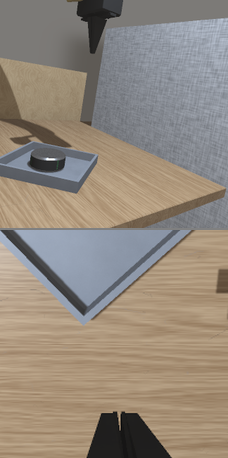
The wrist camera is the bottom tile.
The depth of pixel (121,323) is 43.0 centimeters.
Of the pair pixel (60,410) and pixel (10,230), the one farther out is pixel (60,410).
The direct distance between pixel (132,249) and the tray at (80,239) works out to 5.0 centimeters.
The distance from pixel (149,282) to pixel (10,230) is 14.5 centimeters.
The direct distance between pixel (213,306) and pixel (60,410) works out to 19.8 centimeters.
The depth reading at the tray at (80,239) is 39.4 centimeters.
